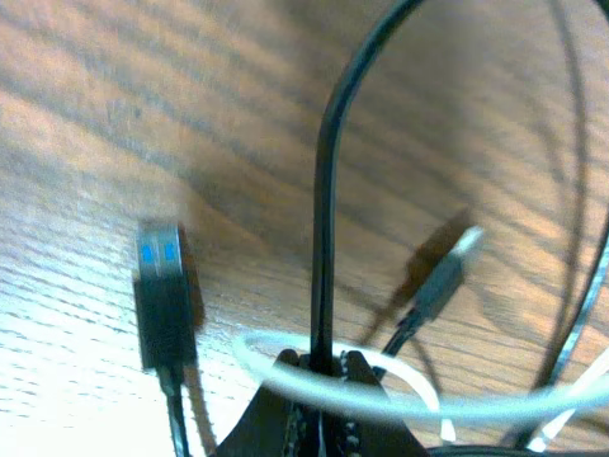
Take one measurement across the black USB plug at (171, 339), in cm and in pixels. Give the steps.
Real size ≈ 1.6 cm
Edge pixels: (140, 342), (194, 337)
Size in the image = √((194 − 140)² + (342 − 337)²) = 54 px
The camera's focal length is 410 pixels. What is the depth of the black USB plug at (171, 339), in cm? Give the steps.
Depth = focal length × real size ÷ size in the image = 410 × 1.6 ÷ 54 = 12.1 cm
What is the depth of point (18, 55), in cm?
11.2
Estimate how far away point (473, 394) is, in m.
0.154
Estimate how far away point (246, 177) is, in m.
0.129
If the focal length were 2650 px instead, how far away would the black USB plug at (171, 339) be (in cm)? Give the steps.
Depth = focal length × real size ÷ size in the image = 2650 × 1.6 ÷ 54 = 78.5 cm
